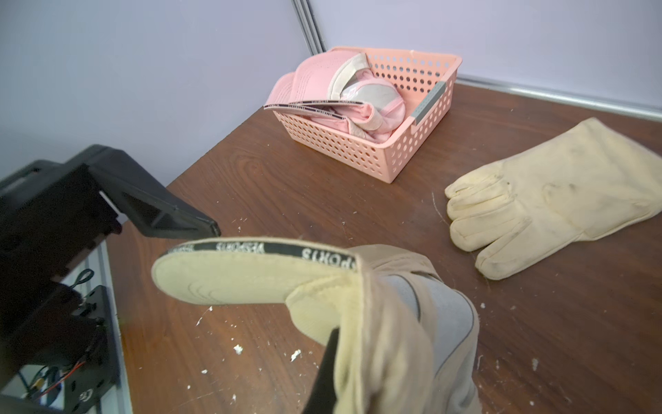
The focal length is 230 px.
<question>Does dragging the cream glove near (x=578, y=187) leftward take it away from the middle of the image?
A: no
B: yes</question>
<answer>A</answer>
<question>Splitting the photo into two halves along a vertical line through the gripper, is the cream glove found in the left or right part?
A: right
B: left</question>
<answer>A</answer>
